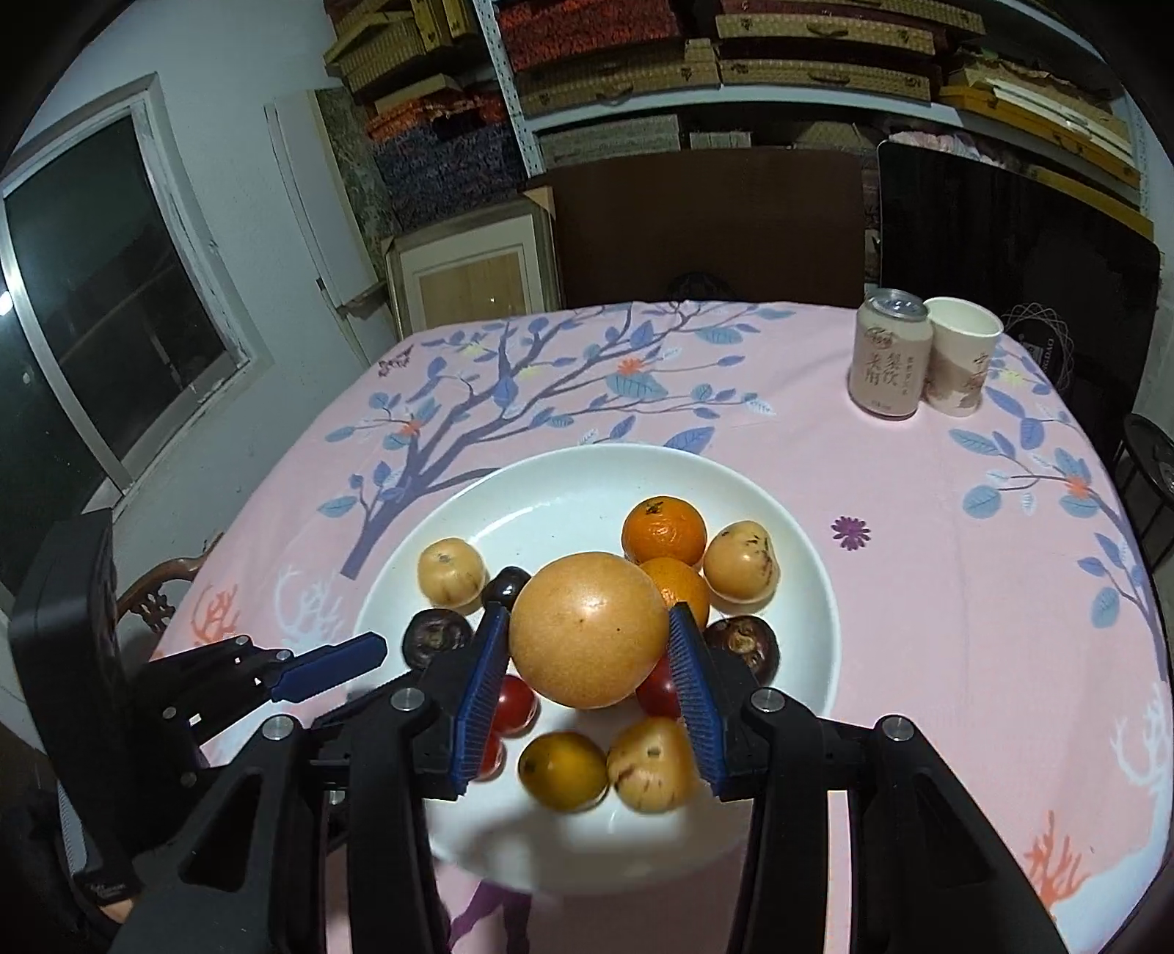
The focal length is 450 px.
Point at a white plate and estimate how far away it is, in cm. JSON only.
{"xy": [544, 508], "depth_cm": 29.9}
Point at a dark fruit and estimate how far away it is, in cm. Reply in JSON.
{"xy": [748, 637], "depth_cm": 19.1}
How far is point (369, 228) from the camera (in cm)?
125.0
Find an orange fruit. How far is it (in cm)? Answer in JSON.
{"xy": [662, 525], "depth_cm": 22.9}
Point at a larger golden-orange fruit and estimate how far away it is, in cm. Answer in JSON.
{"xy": [588, 624], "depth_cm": 10.7}
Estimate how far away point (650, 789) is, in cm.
14.8
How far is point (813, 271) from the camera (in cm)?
94.9
